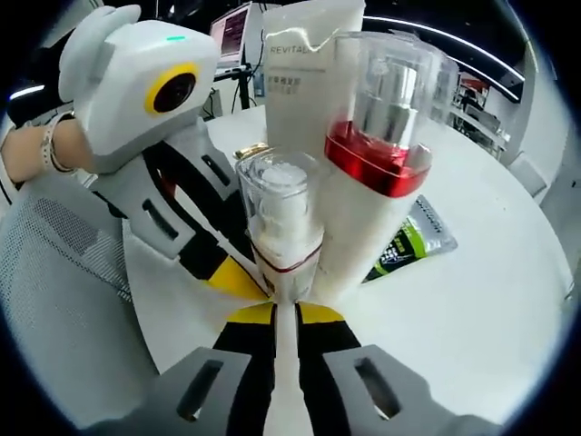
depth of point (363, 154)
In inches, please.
Estimated at 2.2 in.
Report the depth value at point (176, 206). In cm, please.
9.6 cm or so.
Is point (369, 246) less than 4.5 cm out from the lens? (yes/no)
no
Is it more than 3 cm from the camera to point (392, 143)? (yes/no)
yes
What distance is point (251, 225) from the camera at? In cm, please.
Around 7.5 cm.
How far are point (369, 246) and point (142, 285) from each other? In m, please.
Roughly 0.206 m in a straight line.
